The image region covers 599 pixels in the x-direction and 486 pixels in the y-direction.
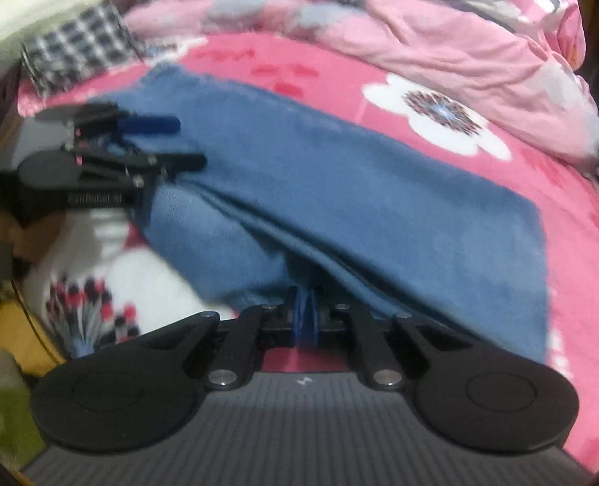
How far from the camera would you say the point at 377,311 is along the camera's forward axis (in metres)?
0.133

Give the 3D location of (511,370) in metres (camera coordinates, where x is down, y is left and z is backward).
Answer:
(0.034, -0.050, -0.048)

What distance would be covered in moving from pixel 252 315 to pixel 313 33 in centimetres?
61.7

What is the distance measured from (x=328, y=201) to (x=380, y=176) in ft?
0.172

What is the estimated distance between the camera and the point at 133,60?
42.9 cm

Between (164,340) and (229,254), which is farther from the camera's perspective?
(229,254)

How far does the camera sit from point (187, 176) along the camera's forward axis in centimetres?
18.3

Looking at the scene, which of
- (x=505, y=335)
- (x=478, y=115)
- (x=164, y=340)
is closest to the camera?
(x=164, y=340)

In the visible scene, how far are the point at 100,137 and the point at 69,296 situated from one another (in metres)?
0.127

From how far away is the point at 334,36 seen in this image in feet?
1.559

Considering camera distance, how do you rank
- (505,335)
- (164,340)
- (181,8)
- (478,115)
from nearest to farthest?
1. (164,340)
2. (505,335)
3. (478,115)
4. (181,8)

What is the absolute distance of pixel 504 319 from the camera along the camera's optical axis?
0.133 m

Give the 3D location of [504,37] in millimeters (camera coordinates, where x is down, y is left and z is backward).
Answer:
(-393, -408, -352)

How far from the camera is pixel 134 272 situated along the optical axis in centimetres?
15.3

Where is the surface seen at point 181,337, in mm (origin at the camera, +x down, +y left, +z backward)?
(31, 36, -73)

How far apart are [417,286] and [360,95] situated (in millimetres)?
319

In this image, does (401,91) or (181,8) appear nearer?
(401,91)

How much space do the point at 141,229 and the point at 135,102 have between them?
0.170 metres

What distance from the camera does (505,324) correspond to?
13.1cm

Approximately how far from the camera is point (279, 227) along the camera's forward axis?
16.1cm

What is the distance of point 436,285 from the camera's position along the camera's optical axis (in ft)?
0.472

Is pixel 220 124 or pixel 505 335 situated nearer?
pixel 505 335

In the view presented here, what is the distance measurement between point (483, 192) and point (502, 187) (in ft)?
0.088
